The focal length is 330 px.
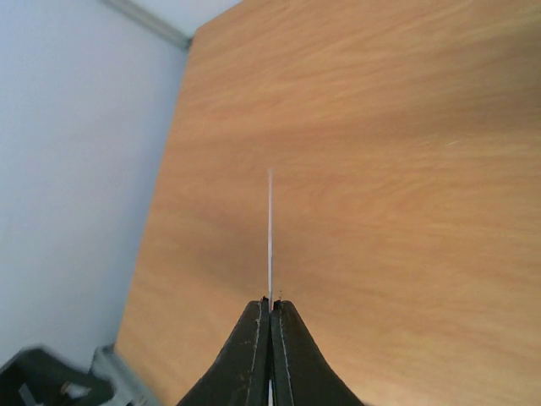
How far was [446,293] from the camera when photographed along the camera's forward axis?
0.850ft

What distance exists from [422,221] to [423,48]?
172mm

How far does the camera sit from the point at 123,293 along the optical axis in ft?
2.449

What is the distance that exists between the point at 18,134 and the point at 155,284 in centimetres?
36.8

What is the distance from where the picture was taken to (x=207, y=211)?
0.534m

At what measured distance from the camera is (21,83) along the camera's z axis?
1.944 feet

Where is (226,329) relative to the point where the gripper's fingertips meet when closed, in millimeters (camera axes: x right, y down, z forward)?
(-56, 136, 342)

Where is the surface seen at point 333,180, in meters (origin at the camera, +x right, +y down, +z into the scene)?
(0.072, -0.022, 0.365)

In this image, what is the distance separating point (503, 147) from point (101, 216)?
701 mm

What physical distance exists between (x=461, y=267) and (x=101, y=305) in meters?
0.712

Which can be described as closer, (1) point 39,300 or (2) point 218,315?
(2) point 218,315

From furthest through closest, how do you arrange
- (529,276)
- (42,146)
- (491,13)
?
1. (42,146)
2. (491,13)
3. (529,276)

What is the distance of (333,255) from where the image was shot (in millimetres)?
343

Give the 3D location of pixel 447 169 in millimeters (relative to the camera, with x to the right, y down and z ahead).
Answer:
(152, -26, 280)

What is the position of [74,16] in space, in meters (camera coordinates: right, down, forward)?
(-0.376, -0.358, 0.638)

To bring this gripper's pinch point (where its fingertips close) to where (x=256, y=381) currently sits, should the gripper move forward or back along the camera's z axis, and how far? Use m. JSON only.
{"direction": "back", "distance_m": 0.035}

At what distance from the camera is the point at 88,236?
688 mm

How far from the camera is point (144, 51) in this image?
731mm

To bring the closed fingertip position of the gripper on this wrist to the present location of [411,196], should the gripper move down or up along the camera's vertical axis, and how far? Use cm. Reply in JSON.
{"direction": "up", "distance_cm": 3.7}

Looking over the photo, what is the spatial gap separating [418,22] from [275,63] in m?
0.215

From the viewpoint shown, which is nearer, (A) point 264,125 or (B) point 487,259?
(B) point 487,259

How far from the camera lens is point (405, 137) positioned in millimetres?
316

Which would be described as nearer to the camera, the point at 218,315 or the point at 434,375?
the point at 434,375

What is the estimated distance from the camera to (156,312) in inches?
22.76

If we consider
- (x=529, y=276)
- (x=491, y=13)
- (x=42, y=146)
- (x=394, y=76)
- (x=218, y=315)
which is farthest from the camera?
(x=42, y=146)

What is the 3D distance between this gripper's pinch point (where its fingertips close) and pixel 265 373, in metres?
0.029

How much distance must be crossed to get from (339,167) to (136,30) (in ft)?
1.990
